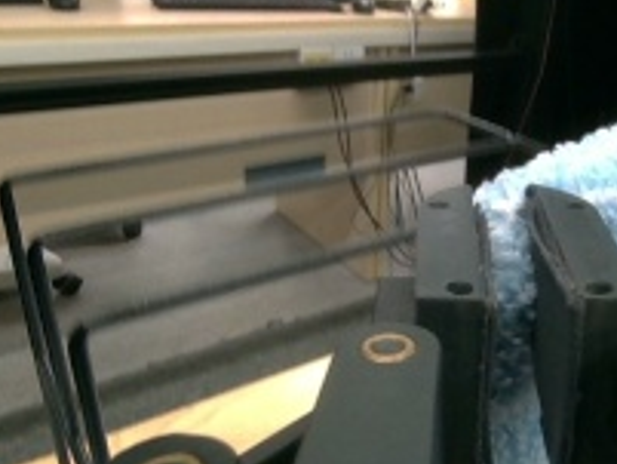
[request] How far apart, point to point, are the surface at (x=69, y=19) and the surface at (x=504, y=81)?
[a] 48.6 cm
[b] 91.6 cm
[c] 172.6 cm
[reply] b
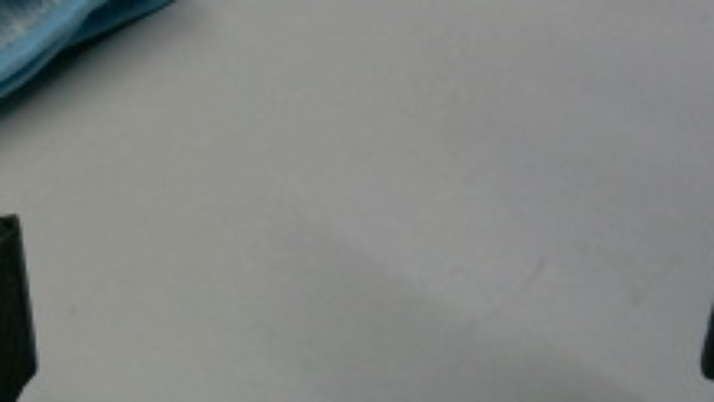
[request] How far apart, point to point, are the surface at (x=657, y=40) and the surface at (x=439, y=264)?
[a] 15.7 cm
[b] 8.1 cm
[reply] b
